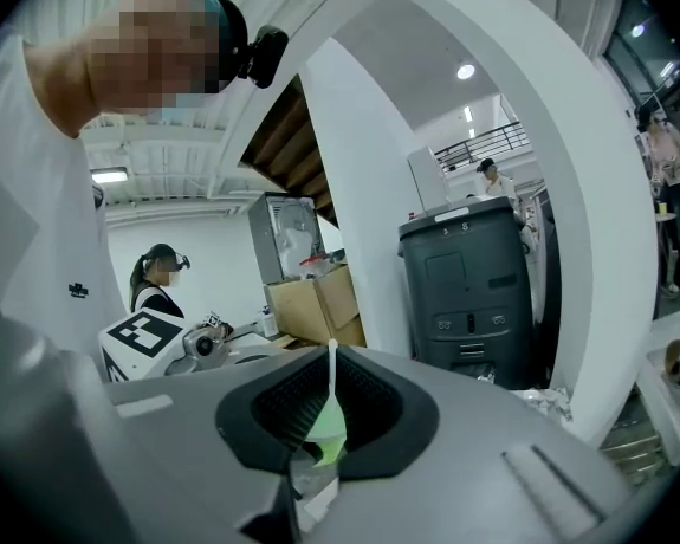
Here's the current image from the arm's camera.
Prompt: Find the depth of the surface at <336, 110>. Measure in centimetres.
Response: 88.3

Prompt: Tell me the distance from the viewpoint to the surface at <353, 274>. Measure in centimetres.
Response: 90.9

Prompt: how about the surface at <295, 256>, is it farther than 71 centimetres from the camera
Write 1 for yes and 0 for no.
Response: 1

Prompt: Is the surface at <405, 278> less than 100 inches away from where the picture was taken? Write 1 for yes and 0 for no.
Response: 1

